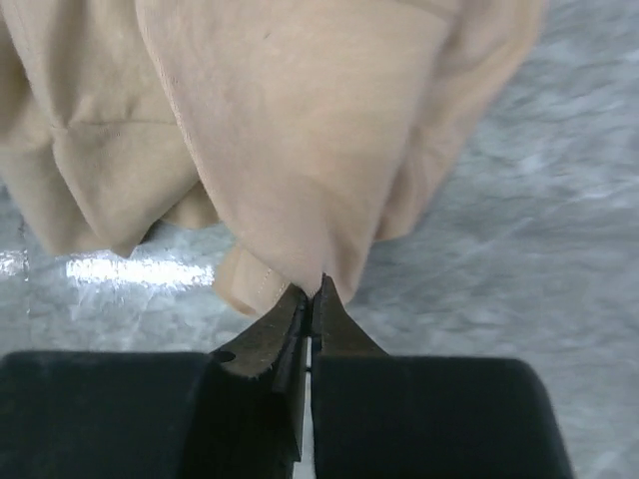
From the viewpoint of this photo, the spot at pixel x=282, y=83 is 139mm away.
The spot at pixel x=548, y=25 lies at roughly 194mm from the camera.
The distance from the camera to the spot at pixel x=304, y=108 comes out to 142mm.
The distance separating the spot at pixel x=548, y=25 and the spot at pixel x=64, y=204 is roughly 239mm.
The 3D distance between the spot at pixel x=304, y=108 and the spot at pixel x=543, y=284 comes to 169mm.
